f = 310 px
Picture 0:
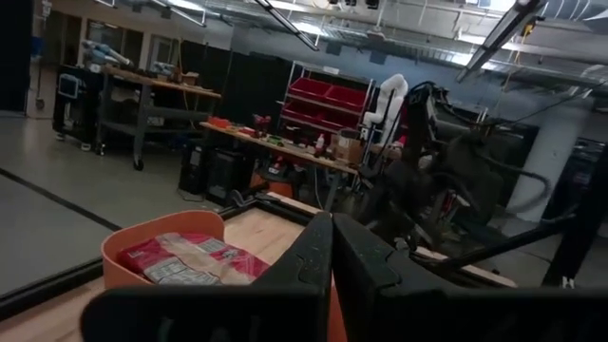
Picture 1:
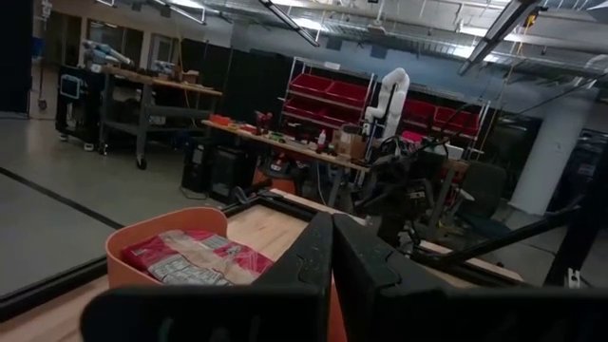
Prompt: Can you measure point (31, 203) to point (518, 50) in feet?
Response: 17.4 feet

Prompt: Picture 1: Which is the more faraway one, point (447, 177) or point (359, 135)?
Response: point (359, 135)

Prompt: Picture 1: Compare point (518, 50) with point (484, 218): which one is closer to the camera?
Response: point (484, 218)

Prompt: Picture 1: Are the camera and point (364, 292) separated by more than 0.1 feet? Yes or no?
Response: yes

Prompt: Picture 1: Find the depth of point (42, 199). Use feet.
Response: 7.6 feet

